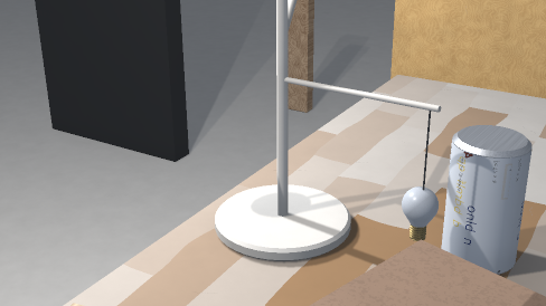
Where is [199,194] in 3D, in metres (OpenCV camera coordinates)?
(-0.219, 0.125, 2.140)

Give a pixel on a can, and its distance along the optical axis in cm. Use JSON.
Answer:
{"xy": [486, 195], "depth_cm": 60.3}

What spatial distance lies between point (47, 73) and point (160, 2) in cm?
62.7

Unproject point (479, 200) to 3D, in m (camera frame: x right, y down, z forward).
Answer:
(0.174, 0.040, 0.607)

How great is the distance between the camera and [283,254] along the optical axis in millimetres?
657

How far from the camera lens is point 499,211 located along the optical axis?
1.994 feet

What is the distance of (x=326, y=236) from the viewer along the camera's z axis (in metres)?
0.677

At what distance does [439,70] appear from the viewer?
113.3 cm

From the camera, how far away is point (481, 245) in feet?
2.042

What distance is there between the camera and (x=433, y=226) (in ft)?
2.365

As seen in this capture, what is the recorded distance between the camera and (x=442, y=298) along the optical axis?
1.491ft

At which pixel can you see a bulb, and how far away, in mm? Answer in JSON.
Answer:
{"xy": [420, 210], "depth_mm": 586}

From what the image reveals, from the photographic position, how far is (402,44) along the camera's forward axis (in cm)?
114.9

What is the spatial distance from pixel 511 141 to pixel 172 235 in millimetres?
330
